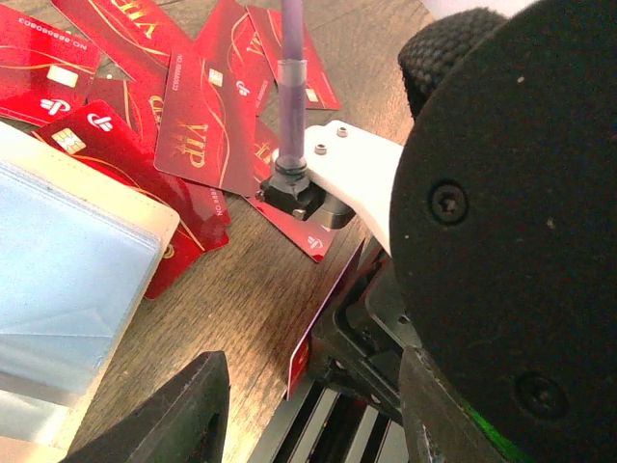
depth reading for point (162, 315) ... 16 cm
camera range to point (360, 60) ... 33 cm
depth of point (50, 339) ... 13 cm
